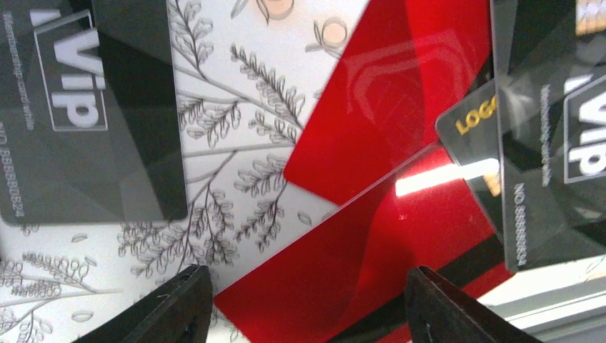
Q1. Fingertips: closer than 20 centimeters to the black card near (91, 142)?
A. Yes
B. No
A1. A

Q2. Would you say the red card near (415, 55) is less than 20 centimeters from the gripper's fingertips?
A. Yes
B. No
A2. A

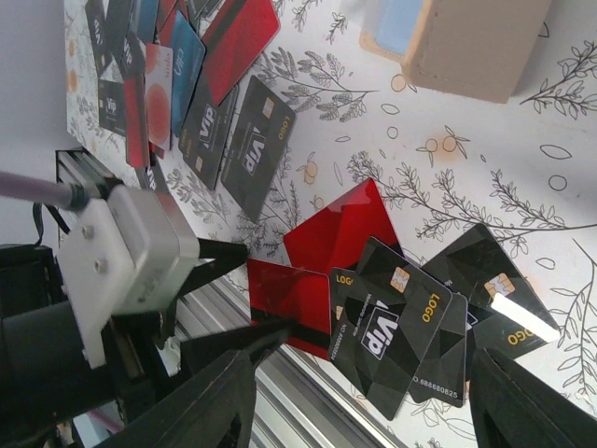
Q3. Fingertips: closer than 34 centimeters to the glossy red VIP card near (326, 243)?
A. No
B. Yes
A3. B

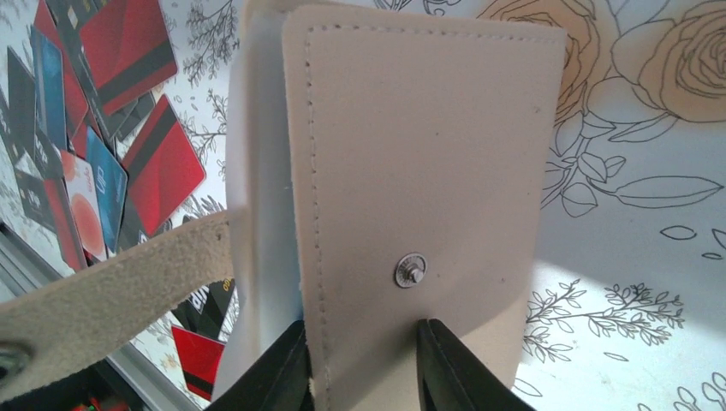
Q4. Fingertips: closer than 50 centimeters to the glossy red VIP card near (124, 38)?
A. Yes
B. No
A4. A

